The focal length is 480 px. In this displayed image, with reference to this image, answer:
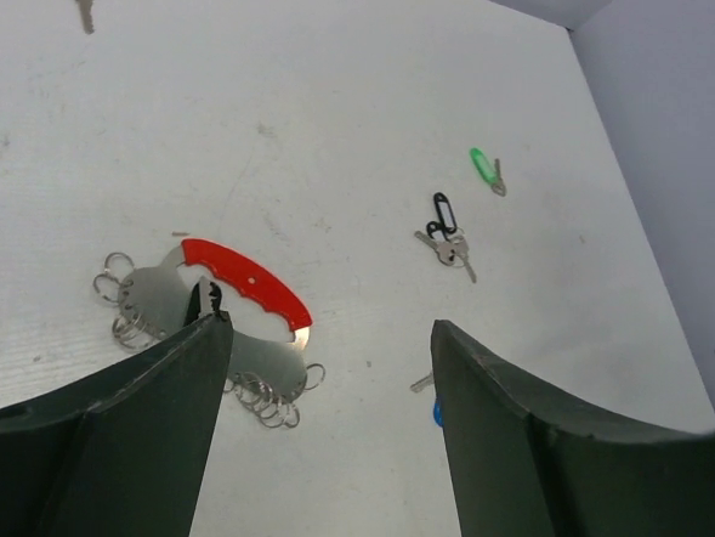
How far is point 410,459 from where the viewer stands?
0.399m

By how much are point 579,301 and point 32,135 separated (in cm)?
58.9

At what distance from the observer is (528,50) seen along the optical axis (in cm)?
73.3

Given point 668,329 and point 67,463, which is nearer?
point 67,463

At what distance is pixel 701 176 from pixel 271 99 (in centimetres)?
66.8

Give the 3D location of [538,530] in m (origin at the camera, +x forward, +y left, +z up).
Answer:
(0.069, -0.026, -0.038)

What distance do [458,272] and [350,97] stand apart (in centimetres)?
21.3

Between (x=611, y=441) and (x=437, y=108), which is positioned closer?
(x=611, y=441)

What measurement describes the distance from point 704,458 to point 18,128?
393mm

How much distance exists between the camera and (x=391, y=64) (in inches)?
21.51

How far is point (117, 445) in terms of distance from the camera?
0.078m

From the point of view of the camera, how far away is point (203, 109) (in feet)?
1.299

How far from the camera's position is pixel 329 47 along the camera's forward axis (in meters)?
0.501

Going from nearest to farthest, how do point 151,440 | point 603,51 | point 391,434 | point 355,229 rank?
point 151,440 < point 391,434 < point 355,229 < point 603,51

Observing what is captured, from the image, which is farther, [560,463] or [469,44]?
[469,44]

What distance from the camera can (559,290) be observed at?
0.584m

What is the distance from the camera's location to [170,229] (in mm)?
350

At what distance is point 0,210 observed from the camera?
294 millimetres

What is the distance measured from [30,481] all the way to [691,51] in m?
0.935

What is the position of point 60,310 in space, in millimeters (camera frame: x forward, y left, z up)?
(295, 189, -27)

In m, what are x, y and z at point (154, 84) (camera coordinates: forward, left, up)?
(0.379, 0.163, 0.148)

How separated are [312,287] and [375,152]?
0.171 m

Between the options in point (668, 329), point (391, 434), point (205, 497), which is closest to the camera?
point (205, 497)
